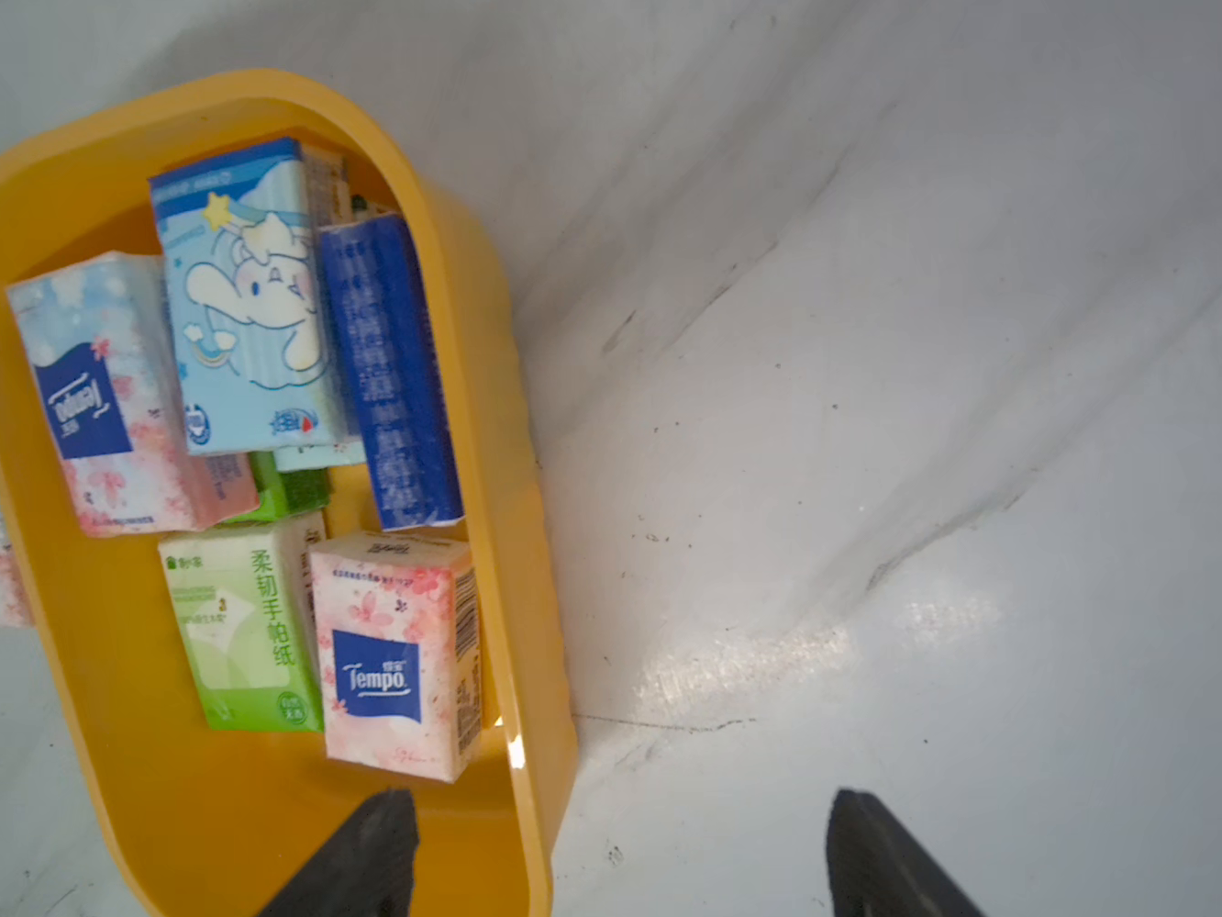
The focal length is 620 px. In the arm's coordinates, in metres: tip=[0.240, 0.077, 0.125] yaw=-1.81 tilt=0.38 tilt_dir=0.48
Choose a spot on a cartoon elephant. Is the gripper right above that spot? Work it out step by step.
Cartoon elephant: pixel (269, 297)
Where the gripper would land: (714, 577)
Error right in the image ~ -0.109 m
Error up in the image ~ 0.079 m
Image right, in the arm's axes = (cos(yaw), sin(yaw)) = (cos(-1.81), sin(-1.81)) = (-0.237, -0.972)
Image up, in the arm's axes = (-sin(yaw), cos(yaw)) = (0.972, -0.237)
Move = error right * image right + error up * image up = -0.109 * (-0.237, -0.972) + 0.079 * (0.972, -0.237) = (0.103, 0.087) m
New position = tip + move = (0.240, 0.077) + (0.103, 0.087) = (0.343, 0.164) m
Distance to move = sqrt(0.103**2 + 0.087**2) = 0.135 m
Lined up (within 0.02 m)? 0.135 >= 0.02, so no
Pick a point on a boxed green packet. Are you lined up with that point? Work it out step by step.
Boxed green packet: pixel (238, 573)
Where the gripper would land: (714, 577)
Error right in the image ~ -0.161 m
Error up in the image ~ -0.004 m
Image right, in the arm's axes = (cos(yaw), sin(yaw)) = (cos(-1.81), sin(-1.81)) = (-0.237, -0.972)
Image up, in the arm's axes = (-sin(yaw), cos(yaw)) = (0.972, -0.237)
Move = error right * image right + error up * image up = -0.161 * (-0.237, -0.972) + (-0.004) * (0.972, -0.237) = (0.034, 0.157) m
New position = tip + move = (0.240, 0.077) + (0.034, 0.157) = (0.274, 0.234) m
Distance to move = sqrt(0.034**2 + 0.157**2) = 0.161 m
Lined up (within 0.02 m)? 0.161 >= 0.02, so no
